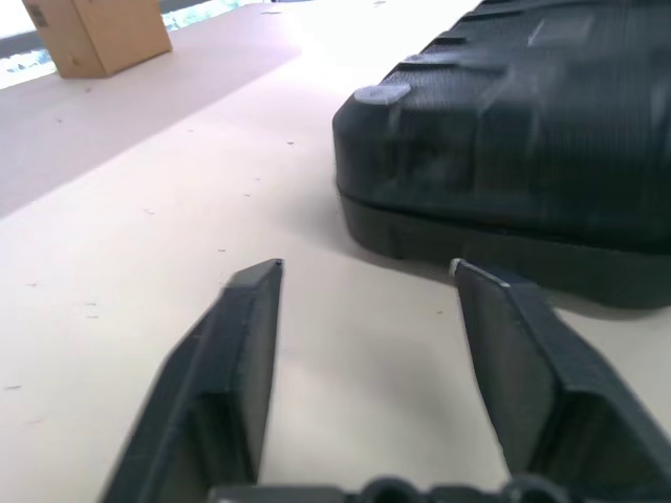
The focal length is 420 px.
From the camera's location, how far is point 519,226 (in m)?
0.14

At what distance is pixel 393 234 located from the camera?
0.520 ft

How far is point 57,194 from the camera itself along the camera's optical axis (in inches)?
9.91

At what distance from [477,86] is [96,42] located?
0.53 meters

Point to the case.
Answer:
[524,137]

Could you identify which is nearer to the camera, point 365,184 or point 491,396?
point 491,396

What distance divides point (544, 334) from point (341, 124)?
0.12 m

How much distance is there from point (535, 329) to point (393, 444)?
51mm

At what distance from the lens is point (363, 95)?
0.15 meters

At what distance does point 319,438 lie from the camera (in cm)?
10.7

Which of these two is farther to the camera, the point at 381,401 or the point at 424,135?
the point at 424,135

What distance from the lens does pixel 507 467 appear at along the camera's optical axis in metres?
0.07

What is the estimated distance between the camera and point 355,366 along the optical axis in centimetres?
12.3

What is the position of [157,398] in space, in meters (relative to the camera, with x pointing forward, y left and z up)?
(0.064, 0.027, -0.022)

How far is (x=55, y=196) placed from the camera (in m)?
0.25

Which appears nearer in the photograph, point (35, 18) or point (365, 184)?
point (365, 184)

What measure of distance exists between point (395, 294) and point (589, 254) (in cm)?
6.4

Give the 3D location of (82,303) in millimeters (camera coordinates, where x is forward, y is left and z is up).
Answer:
(167, 102, -20)
